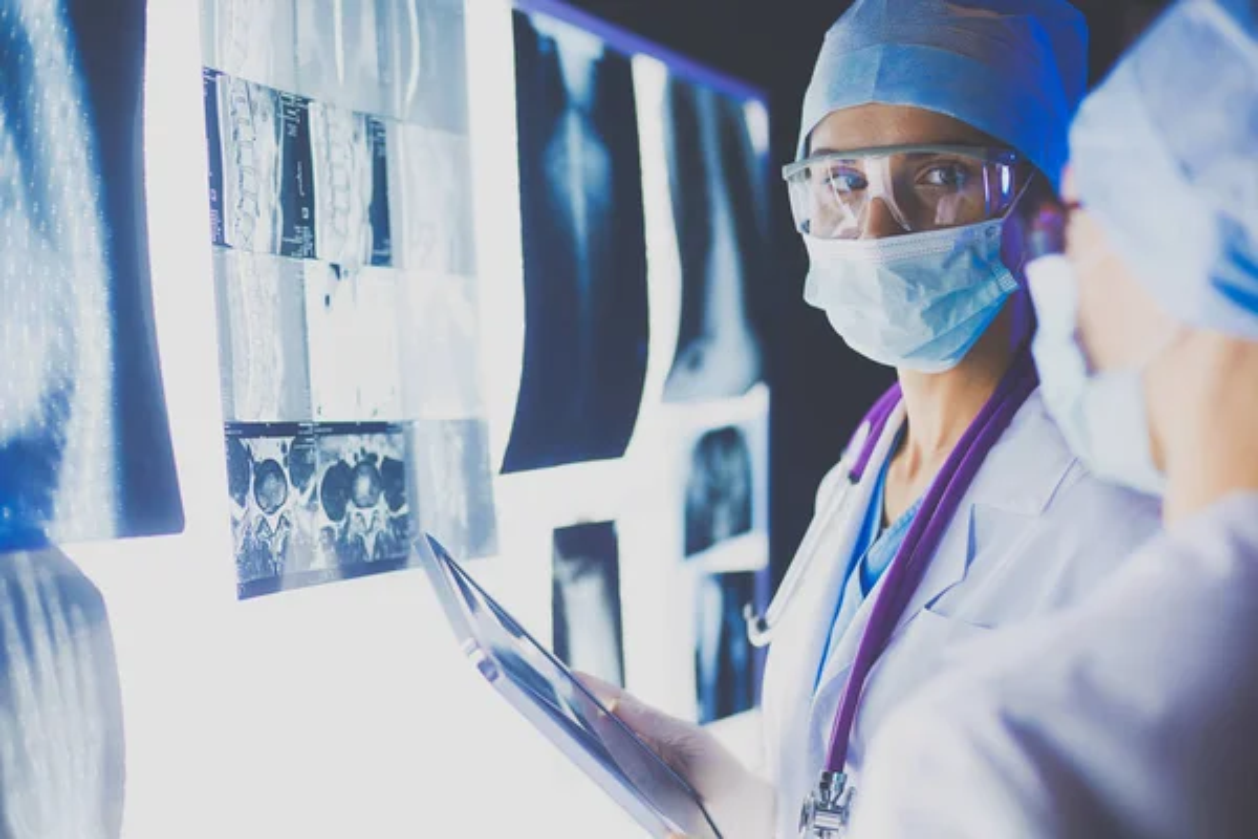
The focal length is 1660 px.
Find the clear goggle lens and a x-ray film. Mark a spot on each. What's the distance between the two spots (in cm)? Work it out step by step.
Clear goggle lens: at (900, 189), depth ≈ 112.3 cm
X-ray film: at (579, 248), depth ≈ 135.1 cm
Offset across the image ≈ 22.4 cm
Depth offset = 135.1 - 112.3 = 22.8 cm
Total distance = √(offset across the image² + depth offset²) = √(22.4² + 22.8²) = 32.0 cm
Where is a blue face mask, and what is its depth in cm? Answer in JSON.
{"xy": [1089, 393], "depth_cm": 83.8}
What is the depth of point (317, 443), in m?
1.100
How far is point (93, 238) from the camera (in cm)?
97.2
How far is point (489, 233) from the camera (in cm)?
125.2
